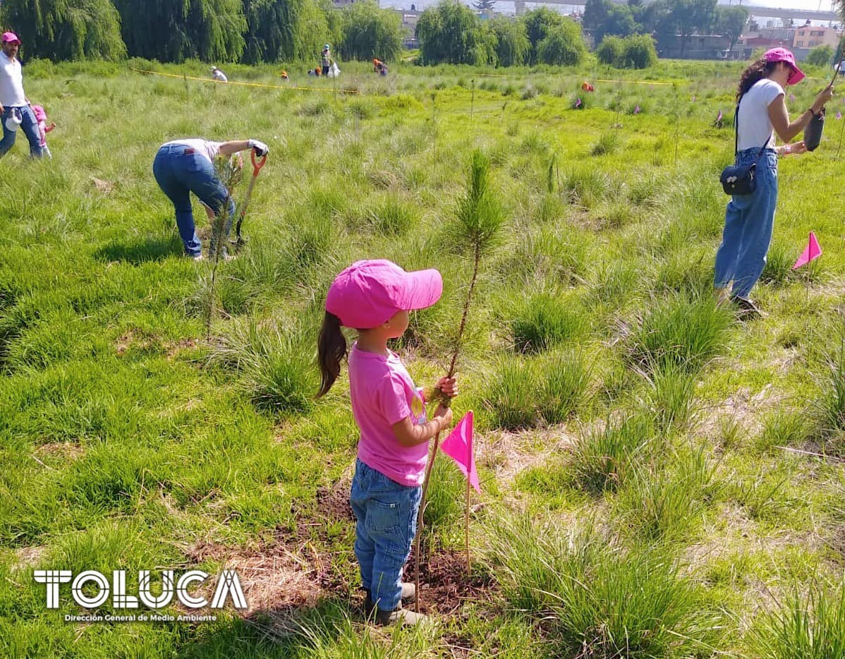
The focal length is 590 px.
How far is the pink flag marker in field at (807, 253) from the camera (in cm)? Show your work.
Endpoints: (813, 231), (795, 269)
Real size ≈ 28.4 cm
Size in the image = √((813 - 795)² + (269 - 231)²) = 42 px
Distance from the camera = focal length × real size / size in the image = 590 × 28.4 / 42 = 399.0 cm
